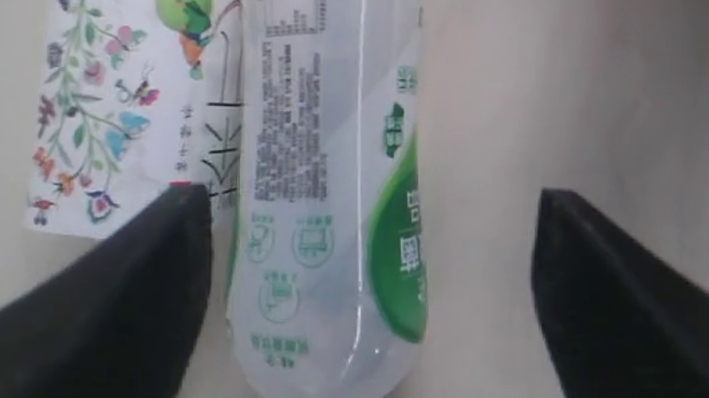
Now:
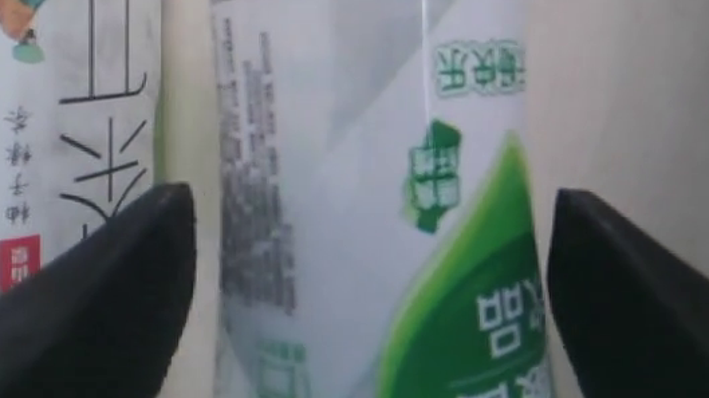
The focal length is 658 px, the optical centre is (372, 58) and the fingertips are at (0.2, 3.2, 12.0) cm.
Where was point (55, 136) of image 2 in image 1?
[203, 123]
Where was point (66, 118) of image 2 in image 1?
[209, 114]
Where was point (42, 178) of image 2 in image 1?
[194, 148]
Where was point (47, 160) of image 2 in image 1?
[198, 137]
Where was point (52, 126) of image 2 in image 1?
[203, 117]
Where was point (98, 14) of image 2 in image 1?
[229, 53]
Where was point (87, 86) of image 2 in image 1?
[220, 96]
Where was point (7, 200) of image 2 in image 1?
[176, 158]
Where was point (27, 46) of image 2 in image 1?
[196, 69]
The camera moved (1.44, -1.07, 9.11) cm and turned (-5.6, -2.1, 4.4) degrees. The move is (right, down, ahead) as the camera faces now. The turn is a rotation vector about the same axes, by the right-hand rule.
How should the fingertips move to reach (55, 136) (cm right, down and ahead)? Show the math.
In image 1: (203, 123)
Lens distortion: small
Corrected for the turn = (203, 123) rotated by (5.6, 2.1, -4.4) degrees = (232, 70)
Parallax in x = 232 - 55 = 177 px
Pixels from centre = 232 - 372 = -140 px
Depth = (focal length * move right - pixels from centre * move ahead) / parallax = (658 * 1.44 - (-140) * 9.11) / 177 = (947.52 - (-1275.4)) / 177 = 2222.92 / 177 = 12.6 cm
Right of the camera = (x - centre x) * depth / focal length = (55 - 372) * 12.6 / 658 = -6.1 cm
Down from the camera = (y - centre y) * depth / focal length = (136 - 58) * 12.6 / 658 = 1.5 cm
From the fingertips = (right, down, depth) - fingertips = (-6.1, 1.5, 12.6) - (0.2, 3.2, 12.0) = (-6.3, -1.7, 0.6) cm
Would closing now pinch that exact spot? no
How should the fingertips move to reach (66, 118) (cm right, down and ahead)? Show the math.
In image 1: (209, 114)
Lens distortion: small
Corrected for the turn = (209, 114) rotated by (5.6, 2.1, -4.4) degrees = (237, 61)
Parallax in x = 237 - 66 = 171 px
Pixels from centre = 237 - 372 = -135 px
Depth = (focal length * move right - pixels from centre * move ahead) / parallax = (658 * 1.44 - (-135) * 9.11) / 171 = (947.52 - (-1229.85)) / 171 = 2177.37 / 171 = 12.7 cm
Right of the camera = (x - centre x) * depth / focal length = (66 - 372) * 12.7 / 658 = -5.9 cm
Down from the camera = (y - centre y) * depth / focal length = (118 - 58) * 12.7 / 658 = 1.2 cm
From the fingertips = (right, down, depth) - fingertips = (-5.9, 1.2, 12.7) - (0.2, 3.2, 12.0) = (-6.1, -2.0, 0.7) cm
Would closing now pinch that exact spot? no
